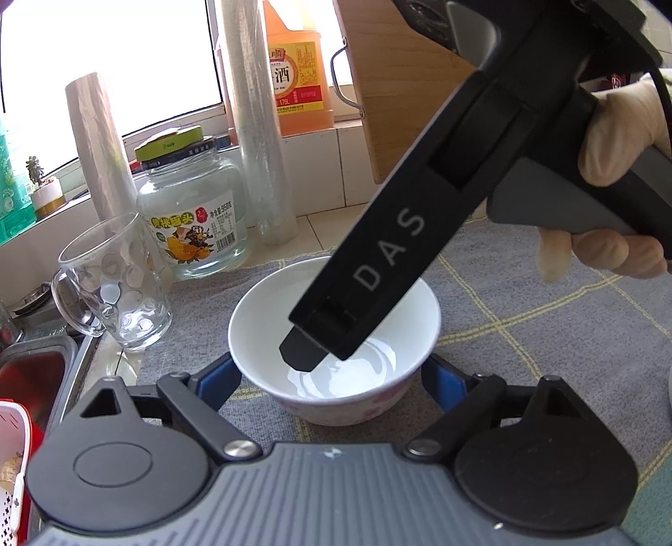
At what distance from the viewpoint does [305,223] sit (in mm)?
386

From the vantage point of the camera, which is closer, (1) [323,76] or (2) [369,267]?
(2) [369,267]

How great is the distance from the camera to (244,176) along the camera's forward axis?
313 millimetres

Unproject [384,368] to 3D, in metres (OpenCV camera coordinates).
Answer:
(0.030, 0.050, 0.174)

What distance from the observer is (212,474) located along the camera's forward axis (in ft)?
0.16

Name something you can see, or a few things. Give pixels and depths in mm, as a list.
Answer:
- grey checked cloth (525, 328): 194 mm
- white bowl (378, 360): 179 mm
- wooden board (403, 84): 294 mm

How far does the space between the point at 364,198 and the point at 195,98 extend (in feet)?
1.07

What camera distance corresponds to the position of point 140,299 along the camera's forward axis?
0.21 meters

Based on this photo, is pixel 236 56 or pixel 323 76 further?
pixel 323 76

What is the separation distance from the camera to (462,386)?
0.10 metres

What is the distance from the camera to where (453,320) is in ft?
0.69

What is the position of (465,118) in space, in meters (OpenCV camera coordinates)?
(0.027, -0.034, 0.054)

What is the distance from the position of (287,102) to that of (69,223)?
343 millimetres

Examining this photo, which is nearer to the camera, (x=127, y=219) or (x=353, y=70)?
(x=127, y=219)

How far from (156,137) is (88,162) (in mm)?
91

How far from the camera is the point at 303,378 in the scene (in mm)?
173

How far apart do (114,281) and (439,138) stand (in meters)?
0.23

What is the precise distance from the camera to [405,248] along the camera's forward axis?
2.50 inches
